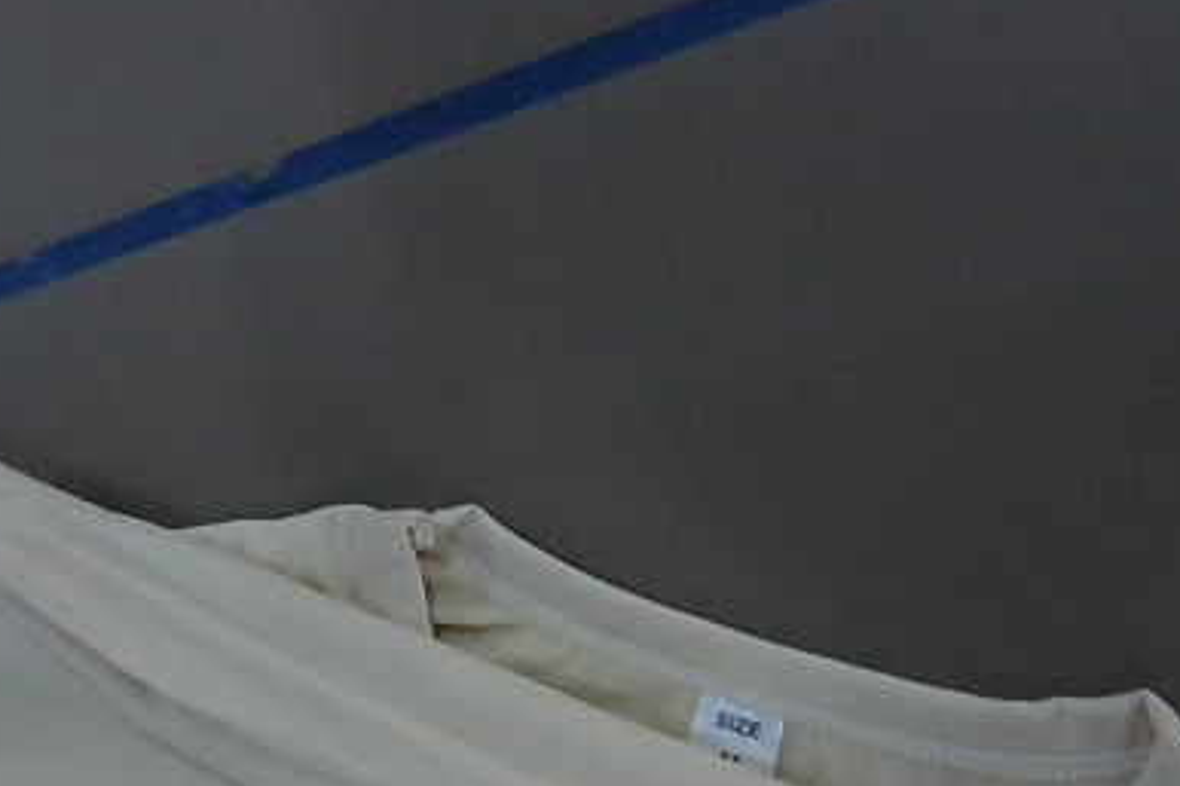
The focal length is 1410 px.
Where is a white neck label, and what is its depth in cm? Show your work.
Location: (738, 732)
Edge pixels: (692, 717), (779, 744)
Apparent span = √((779 − 692)² + (744 − 717)²) = 91 px
True span ≈ 2.0 cm
Distance from the camera = focal length × true span ÷ apparent span = 1410 × 2.0 ÷ 91 = 31.0 cm
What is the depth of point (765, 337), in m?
0.312
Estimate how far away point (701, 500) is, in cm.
31.6
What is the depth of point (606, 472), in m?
0.324
